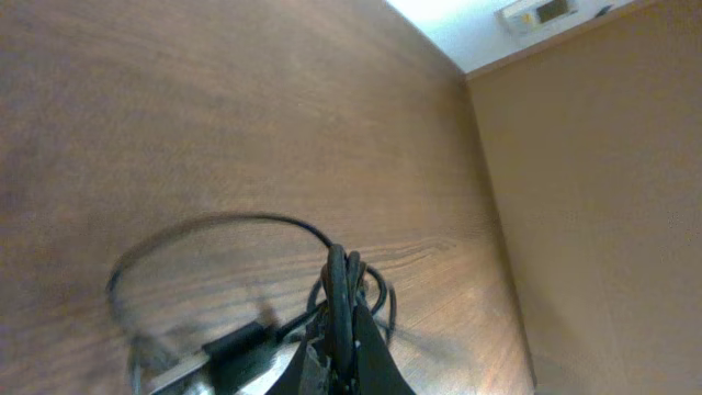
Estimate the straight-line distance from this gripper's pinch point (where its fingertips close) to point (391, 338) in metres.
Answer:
0.30

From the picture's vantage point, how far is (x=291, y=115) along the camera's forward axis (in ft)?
1.05

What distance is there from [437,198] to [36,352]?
505mm

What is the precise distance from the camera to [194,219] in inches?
8.80

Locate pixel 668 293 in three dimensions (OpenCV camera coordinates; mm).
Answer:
(630, 190, 701)

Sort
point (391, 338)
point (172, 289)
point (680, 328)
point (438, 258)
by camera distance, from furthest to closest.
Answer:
point (680, 328)
point (438, 258)
point (391, 338)
point (172, 289)

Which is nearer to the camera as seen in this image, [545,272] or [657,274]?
[657,274]

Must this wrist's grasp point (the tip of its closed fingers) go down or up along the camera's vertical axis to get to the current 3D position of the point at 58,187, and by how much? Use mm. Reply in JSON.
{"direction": "up", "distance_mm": 39}

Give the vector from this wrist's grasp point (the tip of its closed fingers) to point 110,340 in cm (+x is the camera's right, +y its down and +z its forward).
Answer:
(-11.7, 3.6, 7.7)

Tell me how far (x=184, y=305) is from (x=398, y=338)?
0.25m

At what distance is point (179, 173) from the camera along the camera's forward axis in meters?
0.22

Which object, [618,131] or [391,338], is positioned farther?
[618,131]

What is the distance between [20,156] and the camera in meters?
0.16

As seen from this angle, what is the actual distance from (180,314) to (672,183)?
89.6 centimetres

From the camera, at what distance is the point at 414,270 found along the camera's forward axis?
449mm

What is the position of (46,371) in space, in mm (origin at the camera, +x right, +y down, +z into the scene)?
(-131, 75, 152)

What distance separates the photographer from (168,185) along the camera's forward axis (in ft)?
0.70

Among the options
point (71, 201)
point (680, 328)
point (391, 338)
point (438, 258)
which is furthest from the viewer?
point (680, 328)

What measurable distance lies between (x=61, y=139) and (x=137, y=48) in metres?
0.08

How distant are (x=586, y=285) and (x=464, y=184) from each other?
0.38 metres

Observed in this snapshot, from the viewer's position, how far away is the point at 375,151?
43.6cm

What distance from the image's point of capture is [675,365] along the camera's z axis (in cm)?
69.3

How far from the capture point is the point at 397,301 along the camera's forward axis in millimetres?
402

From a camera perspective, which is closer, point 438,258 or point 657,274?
point 438,258

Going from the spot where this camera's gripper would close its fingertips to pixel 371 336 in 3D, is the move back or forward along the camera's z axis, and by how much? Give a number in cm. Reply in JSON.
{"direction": "back", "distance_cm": 2.0}

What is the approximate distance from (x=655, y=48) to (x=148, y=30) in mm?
925

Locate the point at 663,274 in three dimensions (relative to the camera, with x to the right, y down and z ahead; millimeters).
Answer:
(624, 154, 706)
